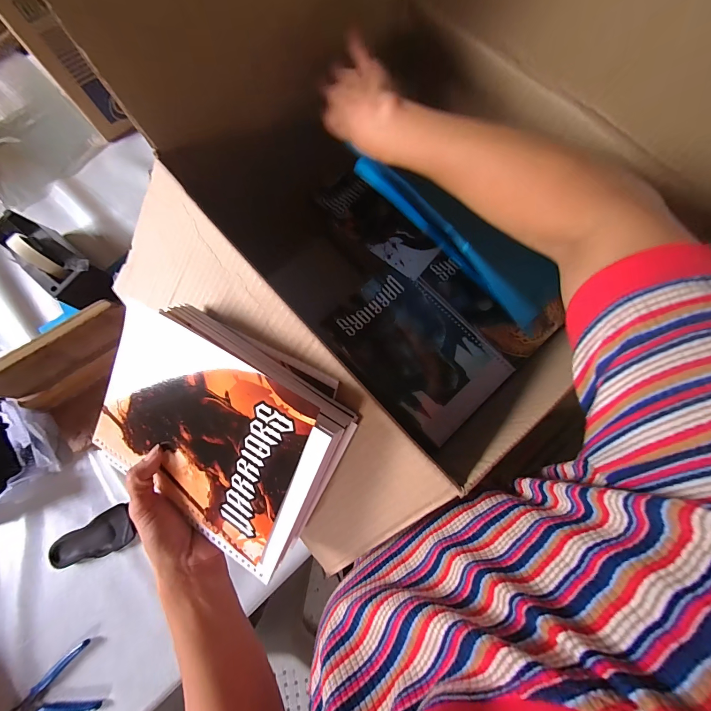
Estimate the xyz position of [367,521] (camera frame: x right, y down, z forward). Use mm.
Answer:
(10, 144, 271)

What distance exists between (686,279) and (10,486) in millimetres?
789

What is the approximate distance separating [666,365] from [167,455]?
348 millimetres

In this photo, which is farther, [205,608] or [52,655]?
[52,655]

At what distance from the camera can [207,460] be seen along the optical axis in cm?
25.8

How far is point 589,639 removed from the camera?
138 millimetres

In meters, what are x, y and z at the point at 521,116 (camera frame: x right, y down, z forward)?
(0.182, -0.261, 0.341)

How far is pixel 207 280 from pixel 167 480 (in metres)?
0.189

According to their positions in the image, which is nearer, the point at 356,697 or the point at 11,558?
the point at 356,697

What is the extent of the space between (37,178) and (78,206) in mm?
107

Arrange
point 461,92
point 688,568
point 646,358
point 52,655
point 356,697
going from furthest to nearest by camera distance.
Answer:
point 52,655
point 461,92
point 356,697
point 646,358
point 688,568

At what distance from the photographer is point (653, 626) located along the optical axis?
0.414 ft

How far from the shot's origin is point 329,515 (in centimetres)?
29.0

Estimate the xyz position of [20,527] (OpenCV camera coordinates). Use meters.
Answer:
(-0.529, 0.272, 0.493)

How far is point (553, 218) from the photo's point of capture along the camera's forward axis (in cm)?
21.6

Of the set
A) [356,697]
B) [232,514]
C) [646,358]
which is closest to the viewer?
[646,358]

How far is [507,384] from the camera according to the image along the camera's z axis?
1.296 ft

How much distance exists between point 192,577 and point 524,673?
24.7 centimetres

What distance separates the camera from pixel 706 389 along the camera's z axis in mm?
138

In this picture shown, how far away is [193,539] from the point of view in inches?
10.61

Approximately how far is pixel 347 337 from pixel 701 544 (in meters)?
0.360

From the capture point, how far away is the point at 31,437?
48.1 cm

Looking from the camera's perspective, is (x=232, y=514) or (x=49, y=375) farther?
(x=49, y=375)
